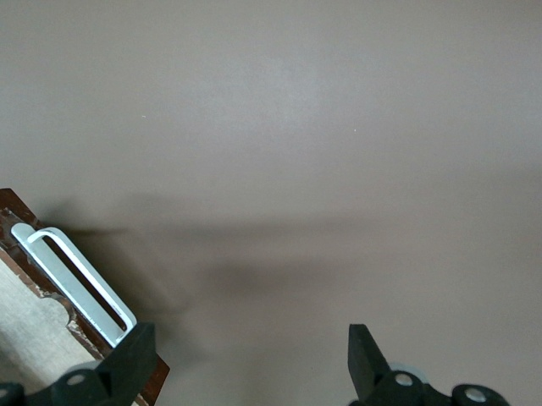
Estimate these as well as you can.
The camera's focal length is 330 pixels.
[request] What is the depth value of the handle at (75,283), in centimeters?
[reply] The handle at (75,283) sits about 39.2cm away.
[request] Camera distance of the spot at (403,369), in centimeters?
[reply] I'd say 57.5cm.
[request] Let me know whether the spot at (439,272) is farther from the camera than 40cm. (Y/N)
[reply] Y
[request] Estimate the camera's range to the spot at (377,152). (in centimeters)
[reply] I'd estimate 51.6cm.
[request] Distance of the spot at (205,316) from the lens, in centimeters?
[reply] About 57.3cm.
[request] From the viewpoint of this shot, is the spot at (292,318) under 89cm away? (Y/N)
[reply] Y
